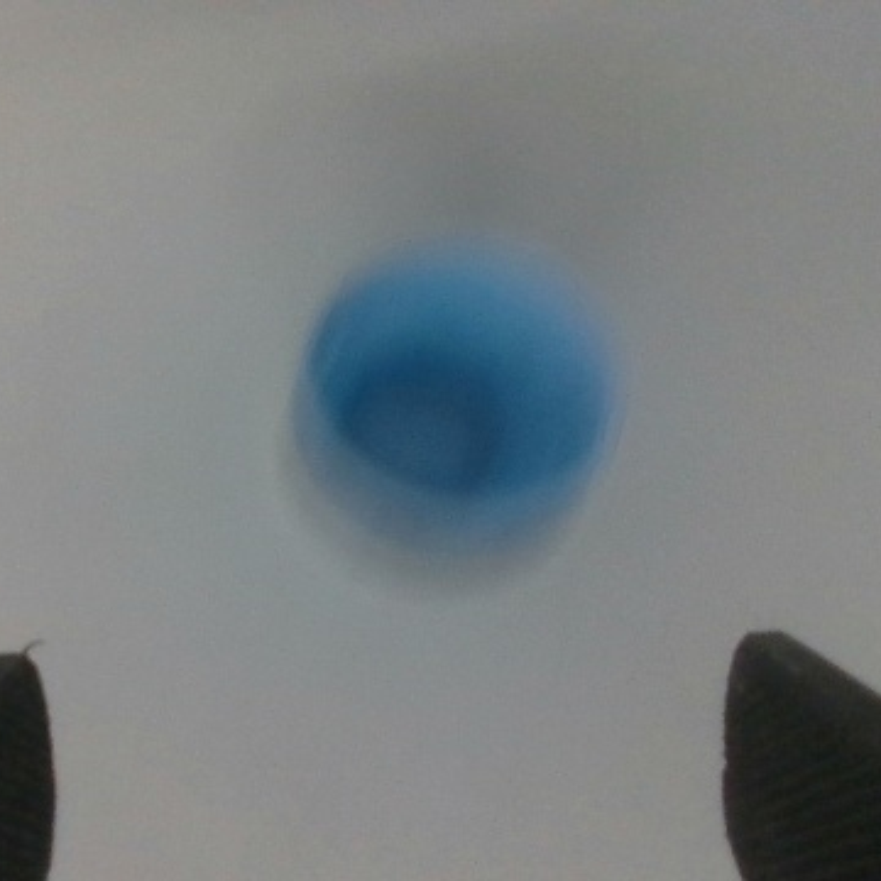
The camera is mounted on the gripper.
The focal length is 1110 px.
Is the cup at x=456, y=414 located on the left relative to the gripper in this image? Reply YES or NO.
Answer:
NO
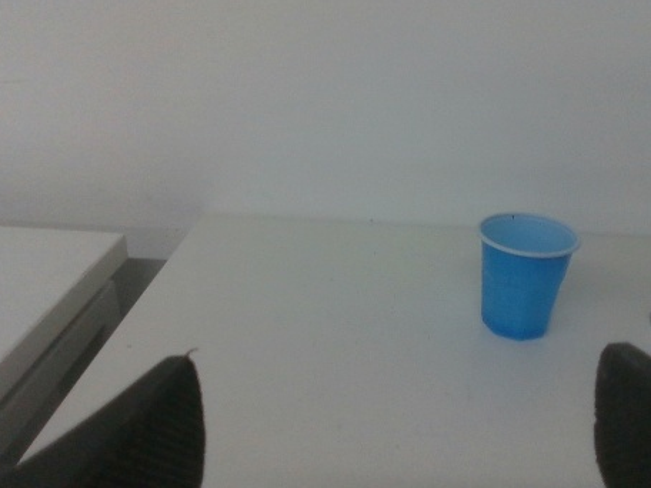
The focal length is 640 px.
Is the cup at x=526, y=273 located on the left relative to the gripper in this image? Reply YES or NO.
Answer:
NO
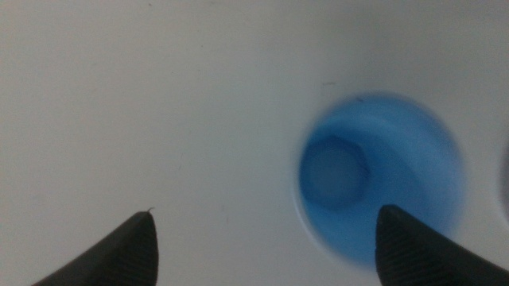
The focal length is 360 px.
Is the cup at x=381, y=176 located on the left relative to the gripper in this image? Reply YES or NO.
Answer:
NO
